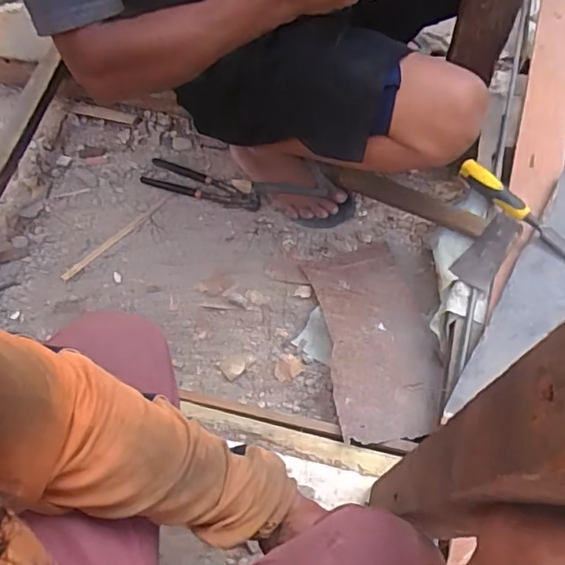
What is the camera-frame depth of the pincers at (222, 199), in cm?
100.4
